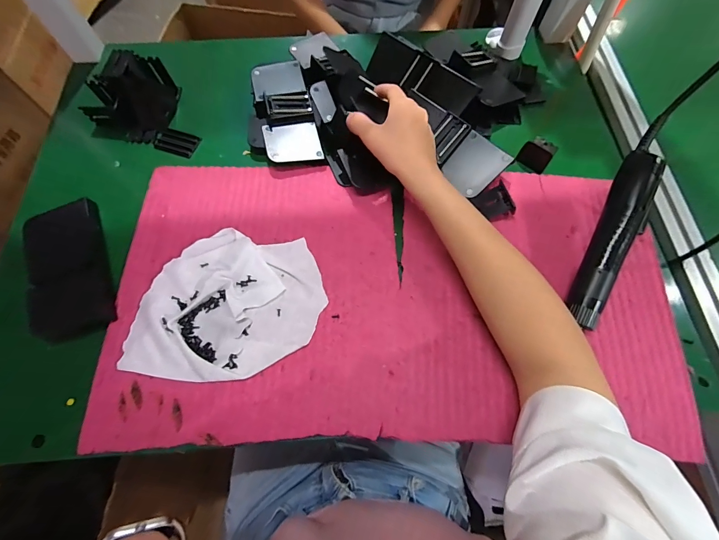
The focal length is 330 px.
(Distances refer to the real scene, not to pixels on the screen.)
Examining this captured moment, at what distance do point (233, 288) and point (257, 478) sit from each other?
32.9 cm

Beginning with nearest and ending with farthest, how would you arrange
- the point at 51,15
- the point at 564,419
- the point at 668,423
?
the point at 564,419
the point at 668,423
the point at 51,15

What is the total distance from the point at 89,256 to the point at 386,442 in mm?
466

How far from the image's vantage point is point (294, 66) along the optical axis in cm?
48.2

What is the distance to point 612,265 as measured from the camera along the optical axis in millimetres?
346

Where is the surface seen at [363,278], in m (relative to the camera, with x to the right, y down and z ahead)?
(0.004, 0.010, 0.385)

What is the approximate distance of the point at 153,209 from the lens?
415 millimetres

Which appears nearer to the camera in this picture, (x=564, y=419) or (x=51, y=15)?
(x=564, y=419)

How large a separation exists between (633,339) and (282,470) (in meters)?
0.489

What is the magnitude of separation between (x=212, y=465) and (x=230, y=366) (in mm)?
642

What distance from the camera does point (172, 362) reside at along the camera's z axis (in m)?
0.340

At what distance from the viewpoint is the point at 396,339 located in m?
0.358

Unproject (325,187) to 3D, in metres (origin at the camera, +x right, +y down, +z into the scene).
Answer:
(-0.044, -0.107, 0.430)

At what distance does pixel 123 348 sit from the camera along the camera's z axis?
0.348m

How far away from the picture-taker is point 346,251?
0.397 metres

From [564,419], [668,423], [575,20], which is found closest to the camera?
[564,419]

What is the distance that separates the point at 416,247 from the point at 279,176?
0.201 m

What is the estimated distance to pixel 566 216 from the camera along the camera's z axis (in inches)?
16.31

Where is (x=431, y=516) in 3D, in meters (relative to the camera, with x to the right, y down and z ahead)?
(0.057, 0.196, 0.264)

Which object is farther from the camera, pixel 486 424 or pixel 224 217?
pixel 224 217

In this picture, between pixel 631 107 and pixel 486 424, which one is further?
pixel 631 107

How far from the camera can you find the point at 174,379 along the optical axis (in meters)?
0.337

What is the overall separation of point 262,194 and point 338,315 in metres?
0.187
